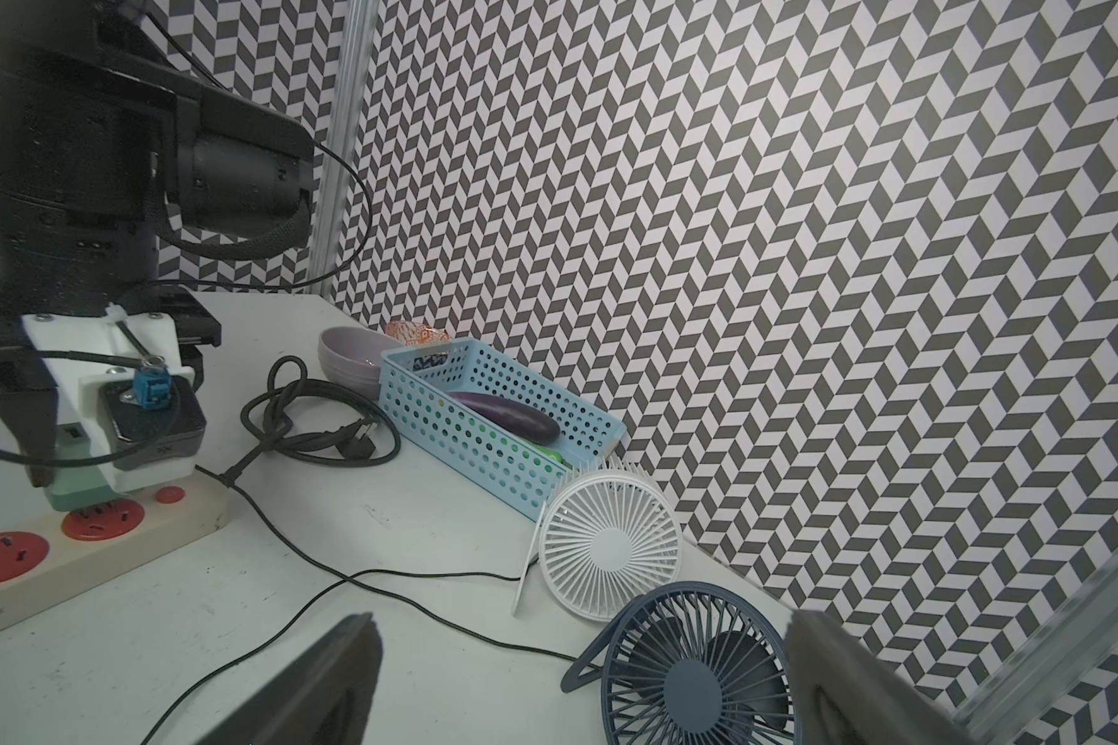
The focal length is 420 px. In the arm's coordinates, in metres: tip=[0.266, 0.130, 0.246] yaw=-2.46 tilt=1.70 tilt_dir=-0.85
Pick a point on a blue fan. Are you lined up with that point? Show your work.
Blue fan: pixel (696, 670)
Spot straight below the gripper: below the image
Error right in the image ≈ 0.136 m
Error up in the image ≈ 0.124 m
Image right, in the arm's axes = (cos(yaw), sin(yaw)) = (cos(-2.46), sin(-2.46)) = (-0.777, -0.630)
Image up, in the arm's axes = (-sin(yaw), cos(yaw)) = (0.630, -0.777)
Move = error right × image right + error up × image up = 0.136 × (-0.777, -0.630) + 0.124 × (0.630, -0.777) = (-0.028, -0.182) m
Goal = tip + move = (0.266, 0.130) + (-0.028, -0.182) = (0.238, -0.052) m
Distance to move = √((-0.028)² + (-0.182)²) = 0.184 m
Lined up (within 0.02 m)? 0.184 ≥ 0.02, so no
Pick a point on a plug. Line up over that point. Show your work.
Plug: pixel (75, 497)
Spot straight below the gripper: below the image
Error right in the image ≈ -0.262 m
Error up in the image ≈ 0.155 m
Image right, in the arm's axes = (cos(yaw), sin(yaw)) = (cos(-2.46), sin(-2.46)) = (-0.777, -0.630)
Image up, in the arm's axes = (-sin(yaw), cos(yaw)) = (0.630, -0.777)
Move = error right × image right + error up × image up = -0.262 × (-0.777, -0.630) + 0.155 × (0.630, -0.777) = (0.301, 0.045) m
Goal = tip + move = (0.266, 0.130) + (0.301, 0.045) = (0.567, 0.175) m
Distance to move = √(0.301² + 0.045²) = 0.304 m
Already lined up (within 0.02 m)? 0.304 ≥ 0.02, so no
